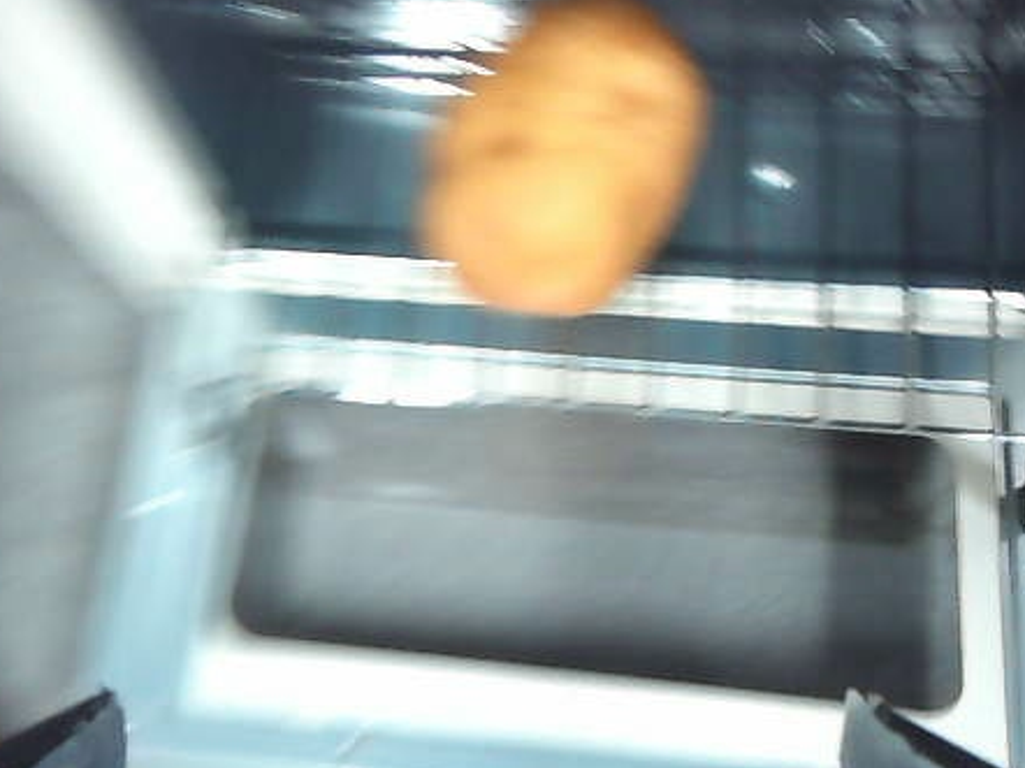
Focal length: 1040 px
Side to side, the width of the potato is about 7.5 centimetres.
